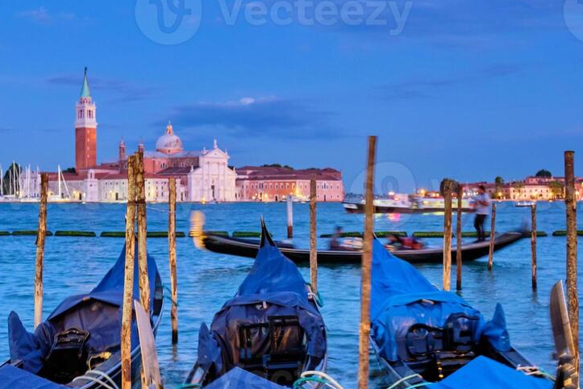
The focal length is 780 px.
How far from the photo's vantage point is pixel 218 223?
4676 cm

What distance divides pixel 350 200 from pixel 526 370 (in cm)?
5845

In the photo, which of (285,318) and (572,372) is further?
(285,318)

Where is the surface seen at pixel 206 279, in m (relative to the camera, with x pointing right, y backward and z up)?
(-1.78, -16.06, -1.77)

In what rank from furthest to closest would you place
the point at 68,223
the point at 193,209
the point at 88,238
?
the point at 193,209, the point at 68,223, the point at 88,238

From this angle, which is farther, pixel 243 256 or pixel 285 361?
pixel 243 256

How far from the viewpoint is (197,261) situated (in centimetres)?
2095

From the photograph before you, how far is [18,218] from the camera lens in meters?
53.9

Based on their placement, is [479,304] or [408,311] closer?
[408,311]

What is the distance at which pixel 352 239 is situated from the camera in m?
20.8

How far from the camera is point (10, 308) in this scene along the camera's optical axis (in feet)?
37.1

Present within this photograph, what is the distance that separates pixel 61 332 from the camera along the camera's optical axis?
5.81 m

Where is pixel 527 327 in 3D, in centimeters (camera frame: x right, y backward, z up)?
(295, -1008, -168)

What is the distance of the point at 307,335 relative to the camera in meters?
5.94

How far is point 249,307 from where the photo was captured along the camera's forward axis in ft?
19.7

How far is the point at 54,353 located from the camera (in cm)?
565

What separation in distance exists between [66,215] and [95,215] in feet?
7.52

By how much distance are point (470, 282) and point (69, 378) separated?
37.1 ft

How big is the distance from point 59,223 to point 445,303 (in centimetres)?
4156

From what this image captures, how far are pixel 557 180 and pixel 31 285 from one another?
7389cm

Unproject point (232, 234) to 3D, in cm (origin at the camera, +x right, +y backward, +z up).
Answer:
(-244, -3212, -166)

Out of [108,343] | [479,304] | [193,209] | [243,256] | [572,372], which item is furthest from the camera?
[193,209]

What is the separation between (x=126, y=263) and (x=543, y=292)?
1080 cm
